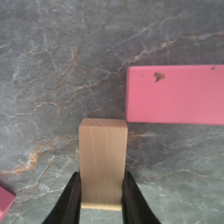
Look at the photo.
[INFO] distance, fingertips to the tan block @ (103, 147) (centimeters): 3.4
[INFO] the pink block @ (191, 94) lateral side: right
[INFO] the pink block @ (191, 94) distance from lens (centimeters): 6.5
